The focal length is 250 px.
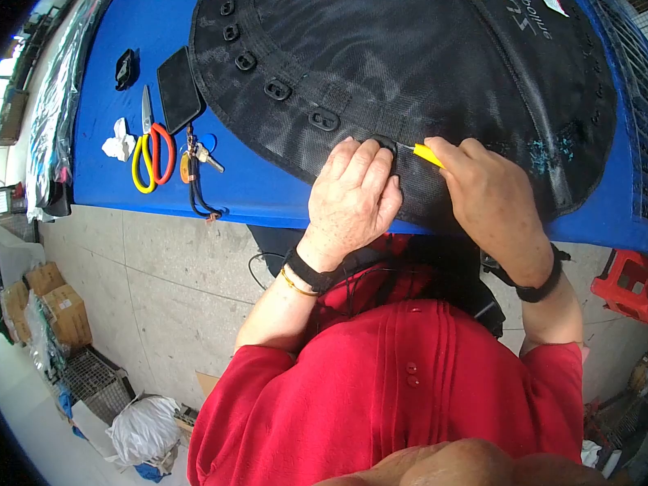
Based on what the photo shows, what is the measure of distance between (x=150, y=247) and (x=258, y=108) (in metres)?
1.373

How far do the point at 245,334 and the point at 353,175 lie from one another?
0.902ft

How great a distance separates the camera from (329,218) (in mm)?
288

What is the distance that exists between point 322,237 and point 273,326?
0.144 meters

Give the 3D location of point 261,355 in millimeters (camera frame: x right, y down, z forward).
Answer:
(-88, 154, 313)

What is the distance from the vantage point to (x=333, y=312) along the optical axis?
0.408m

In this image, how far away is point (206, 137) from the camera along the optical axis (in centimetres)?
32.1

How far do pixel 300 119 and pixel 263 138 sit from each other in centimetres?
5.3

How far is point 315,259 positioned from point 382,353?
14.5cm

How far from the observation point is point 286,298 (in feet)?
1.075

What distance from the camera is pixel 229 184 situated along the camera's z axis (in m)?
0.332

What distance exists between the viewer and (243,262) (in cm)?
115.7

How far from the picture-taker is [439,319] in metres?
0.242

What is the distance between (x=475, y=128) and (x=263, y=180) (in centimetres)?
29.3

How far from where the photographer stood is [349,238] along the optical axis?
0.291 meters

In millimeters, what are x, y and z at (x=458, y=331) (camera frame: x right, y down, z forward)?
(136, 92, 219)

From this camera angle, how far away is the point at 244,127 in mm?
295

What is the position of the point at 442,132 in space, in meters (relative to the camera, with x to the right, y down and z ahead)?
(0.148, -0.141, 0.271)
